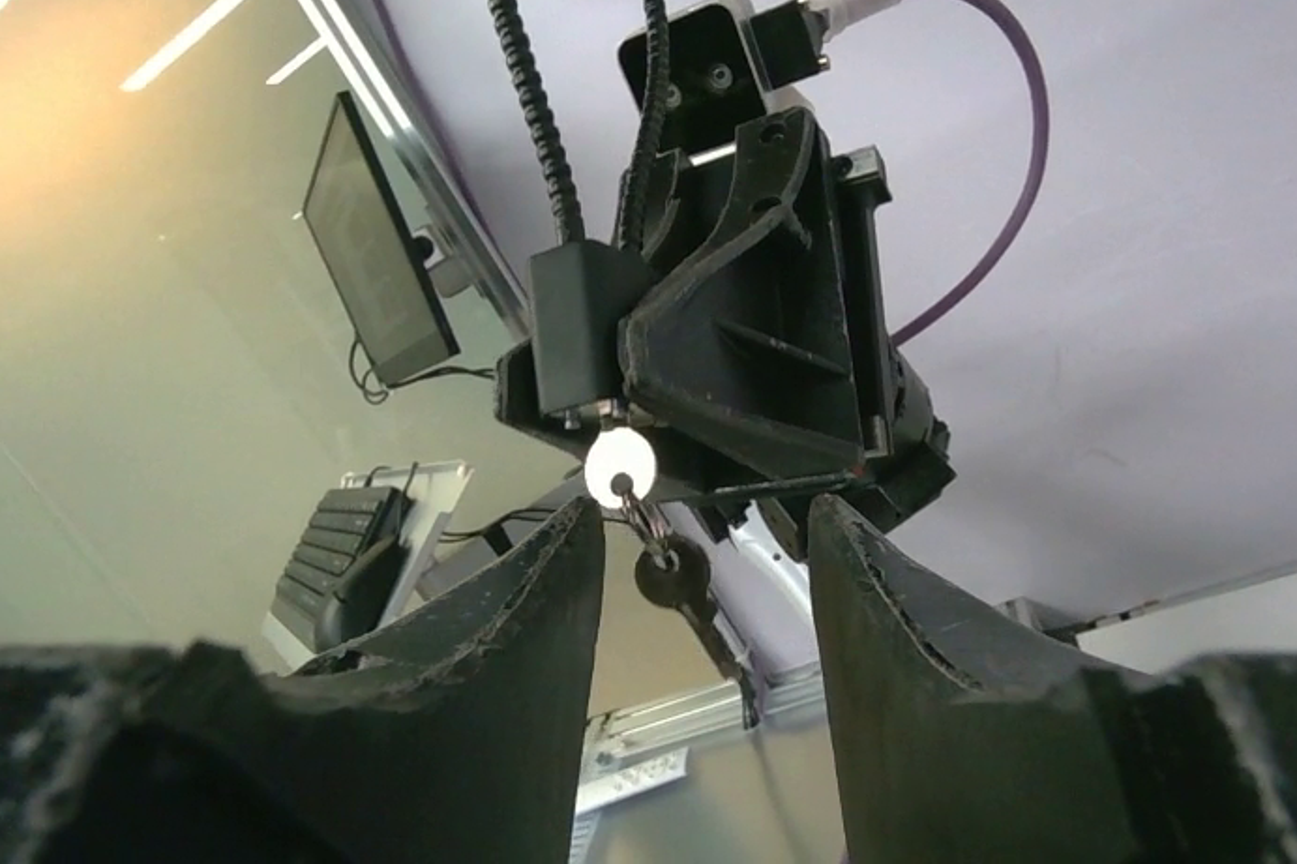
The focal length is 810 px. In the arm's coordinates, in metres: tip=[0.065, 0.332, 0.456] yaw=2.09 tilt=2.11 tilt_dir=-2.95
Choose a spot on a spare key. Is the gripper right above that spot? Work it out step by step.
Spare key: pixel (675, 580)
Where the gripper would land: (703, 511)
Error right in the picture ~ -0.010 m
Error up in the picture ~ -0.002 m
Picture right, in the arm's axes = (cos(yaw), sin(yaw)) = (cos(2.09), sin(2.09)) = (-0.496, 0.868)
Picture up, in the arm's axes = (-sin(yaw), cos(yaw)) = (-0.868, -0.496)
Move = error right * picture right + error up * picture up = -0.010 * (-0.496, 0.868) + (-0.002) * (-0.868, -0.496) = (0.007, -0.008) m
Goal = tip + move = (0.065, 0.332) + (0.007, -0.008) = (0.072, 0.324) m
Length of the move = sqrt(0.007**2 + (-0.008)**2) = 0.011 m
Lined up (within 0.02 m)? 0.011 < 0.02, so yes
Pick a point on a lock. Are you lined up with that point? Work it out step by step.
Lock: pixel (583, 330)
Where the gripper would land: (703, 511)
Error right in the picture ~ -0.002 m
Error up in the picture ~ 0.000 m
Picture right, in the arm's axes = (cos(yaw), sin(yaw)) = (cos(2.09), sin(2.09)) = (-0.496, 0.868)
Picture up, in the arm's axes = (-sin(yaw), cos(yaw)) = (-0.868, -0.496)
Move = error right * picture right + error up * picture up = -0.002 * (-0.496, 0.868) + 0.000 * (-0.868, -0.496) = (0.001, -0.002) m
Goal = tip + move = (0.065, 0.332) + (0.001, -0.002) = (0.066, 0.330) m
Length of the move = sqrt(0.001**2 + (-0.002)**2) = 0.002 m
Lined up (within 0.02 m)? 0.002 < 0.02, so yes
